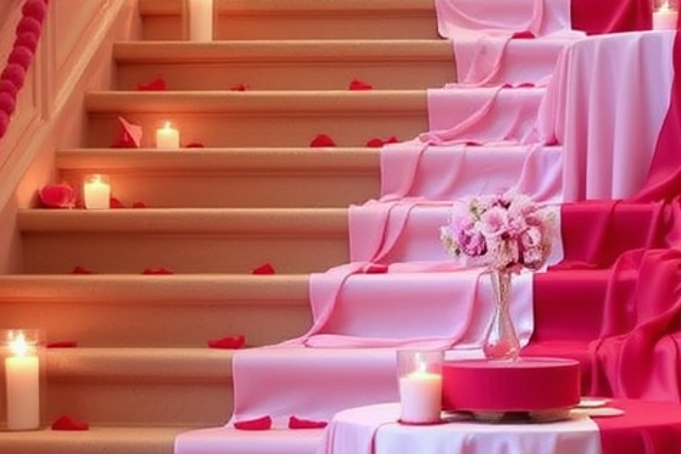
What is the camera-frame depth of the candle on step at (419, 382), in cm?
289.5
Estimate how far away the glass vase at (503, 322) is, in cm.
312.3
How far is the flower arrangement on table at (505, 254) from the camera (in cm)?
309.3
